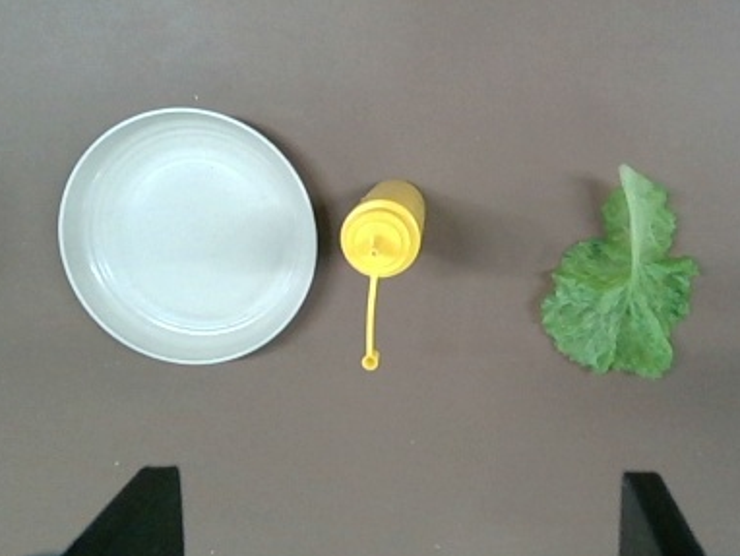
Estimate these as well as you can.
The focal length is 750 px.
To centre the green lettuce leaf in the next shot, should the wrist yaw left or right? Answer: right
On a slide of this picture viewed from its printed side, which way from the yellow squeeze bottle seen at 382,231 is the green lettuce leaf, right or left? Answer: right
